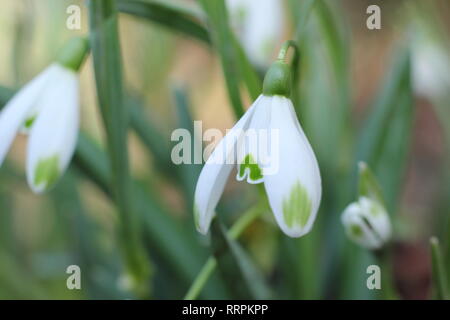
Q: Let me know the depth of the blade-shaped leaf near [237, 266].
A: 197mm
Q: how long is the thing, the snowdrop flower near [252, 168]
A: 30mm
Q: Would a 20mm slot accommodate the outer petal segment near [292, 173] widthwise? Yes or no?
A: yes
Q: Quick question, how long is the outer petal segment near [292, 173]?
A: 23mm
Q: Do you know how wide the snowdrop flower near [252, 168] is?
A: 18mm
Q: How far into the scene is the flower stem near [213, 260], counting from the camera?
A: 202mm
Q: Straight-line distance, the flower stem near [213, 260] to the blade-shaped leaf near [237, 266]?
A: 7mm
